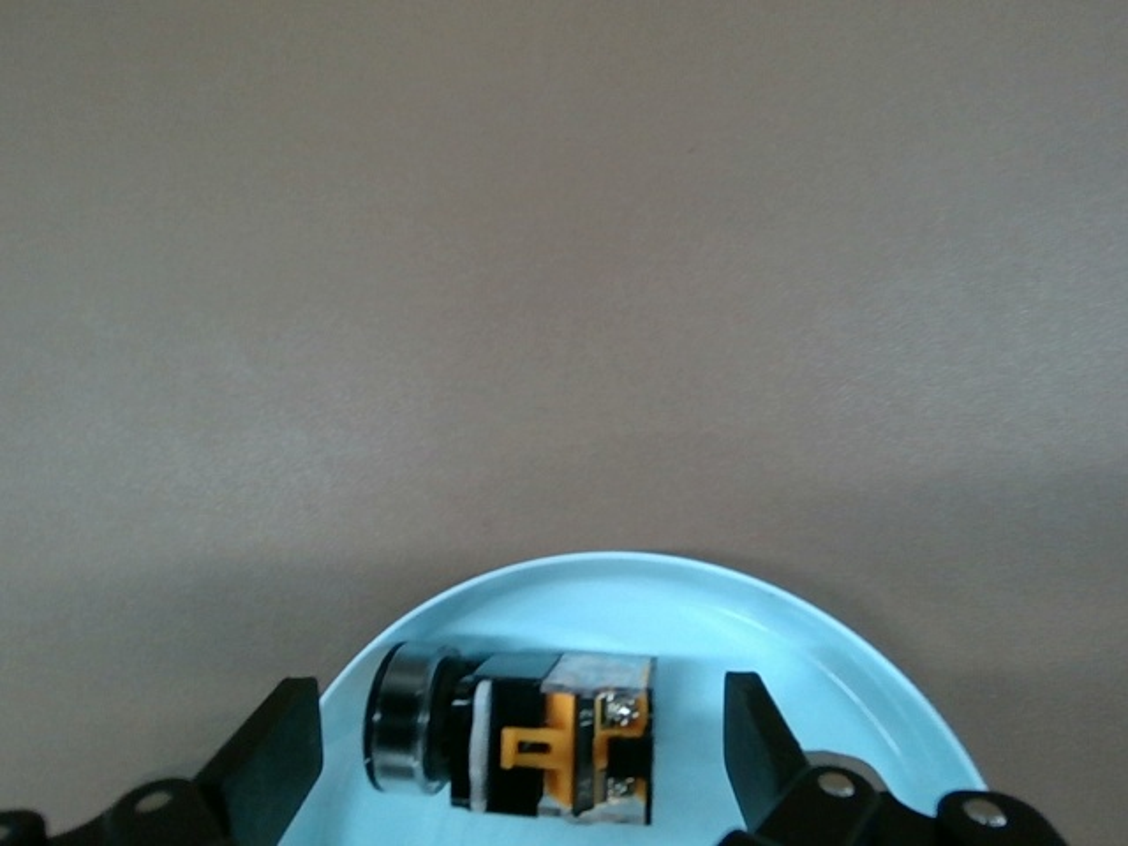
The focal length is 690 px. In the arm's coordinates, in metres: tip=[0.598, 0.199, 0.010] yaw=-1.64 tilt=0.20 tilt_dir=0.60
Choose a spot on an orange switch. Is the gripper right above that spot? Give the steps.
Orange switch: pixel (522, 739)
Going straight down, the gripper lands at: (526, 688)
Offset right in the picture ≈ 0.003 m
Offset up in the picture ≈ -0.005 m
Picture right, in the arm's axes = (cos(yaw), sin(yaw)) = (cos(-1.64), sin(-1.64)) = (-0.069, -0.998)
Picture up, in the arm's axes = (-sin(yaw), cos(yaw)) = (0.998, -0.069)
Move = offset right × picture right + offset up × picture up = 0.003 × (-0.069, -0.998) + (-0.005) × (0.998, -0.069) = (-0.005, -0.003) m
Goal = tip + move = (0.598, 0.199) + (-0.005, -0.003) = (0.593, 0.196) m
Length of the move = √((-0.005)² + (-0.003)²) = 0.006 m
Lined up (within 0.02 m)? 0.006 < 0.02, so yes
